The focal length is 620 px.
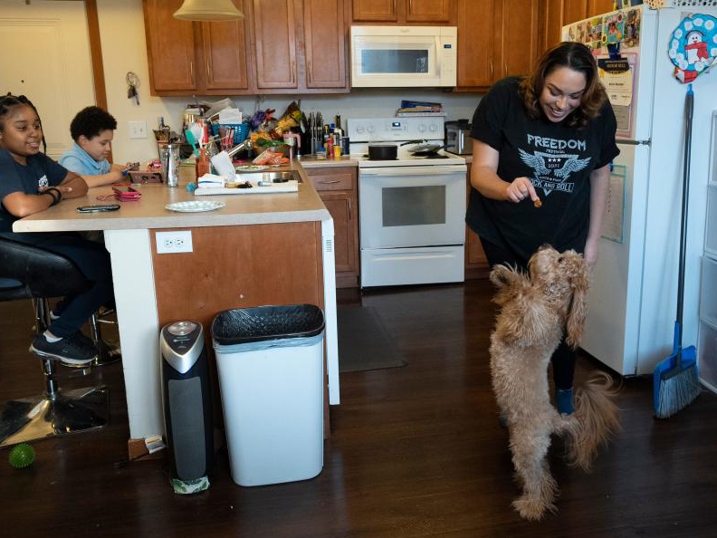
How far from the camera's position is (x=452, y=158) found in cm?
426

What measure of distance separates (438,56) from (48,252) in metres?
3.13

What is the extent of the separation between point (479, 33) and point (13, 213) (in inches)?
138

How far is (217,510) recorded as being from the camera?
191 cm

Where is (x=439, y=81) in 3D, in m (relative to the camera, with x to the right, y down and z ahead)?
(0.57, -1.33, 4.43)

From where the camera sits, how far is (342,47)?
4339 millimetres

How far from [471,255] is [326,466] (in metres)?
2.61

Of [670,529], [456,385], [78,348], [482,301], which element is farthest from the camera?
[482,301]

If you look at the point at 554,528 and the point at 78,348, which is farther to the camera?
the point at 78,348

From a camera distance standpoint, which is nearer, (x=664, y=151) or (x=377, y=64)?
(x=664, y=151)

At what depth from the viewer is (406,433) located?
2.35m

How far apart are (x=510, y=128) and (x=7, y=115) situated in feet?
5.55

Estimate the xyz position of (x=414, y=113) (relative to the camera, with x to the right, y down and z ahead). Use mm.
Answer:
(414, -1160, 4668)

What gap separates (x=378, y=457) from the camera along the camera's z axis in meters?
2.19

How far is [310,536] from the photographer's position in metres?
1.79

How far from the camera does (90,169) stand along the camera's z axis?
3.15 meters

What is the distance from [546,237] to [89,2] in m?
3.78

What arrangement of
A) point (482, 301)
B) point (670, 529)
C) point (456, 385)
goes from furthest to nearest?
1. point (482, 301)
2. point (456, 385)
3. point (670, 529)

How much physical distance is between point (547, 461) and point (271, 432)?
908 millimetres

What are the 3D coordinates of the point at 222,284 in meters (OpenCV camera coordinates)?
(-0.46, 0.05, 2.09)

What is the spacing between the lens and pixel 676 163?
8.61 feet

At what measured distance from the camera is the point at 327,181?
4159 mm

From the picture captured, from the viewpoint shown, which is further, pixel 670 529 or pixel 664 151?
pixel 664 151
